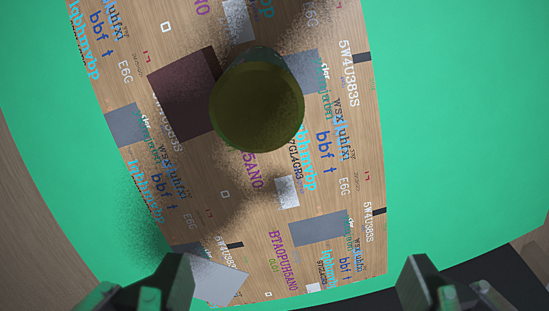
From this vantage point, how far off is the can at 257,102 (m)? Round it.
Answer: 0.15
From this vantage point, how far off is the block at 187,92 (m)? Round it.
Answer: 0.23
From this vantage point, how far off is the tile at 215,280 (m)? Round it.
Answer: 0.39
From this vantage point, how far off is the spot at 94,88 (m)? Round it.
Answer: 0.27
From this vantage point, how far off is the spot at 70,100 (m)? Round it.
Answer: 0.27
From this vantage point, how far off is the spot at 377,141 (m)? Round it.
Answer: 0.31
